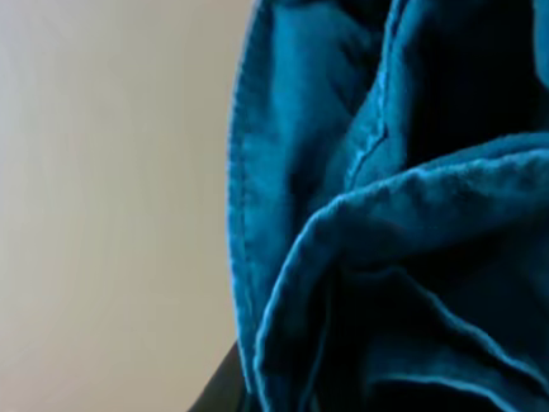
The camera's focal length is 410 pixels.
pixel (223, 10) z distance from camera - 19.4 cm
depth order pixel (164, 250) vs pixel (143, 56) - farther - pixel (164, 250)
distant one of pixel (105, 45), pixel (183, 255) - pixel (183, 255)
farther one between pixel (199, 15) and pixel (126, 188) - pixel (126, 188)
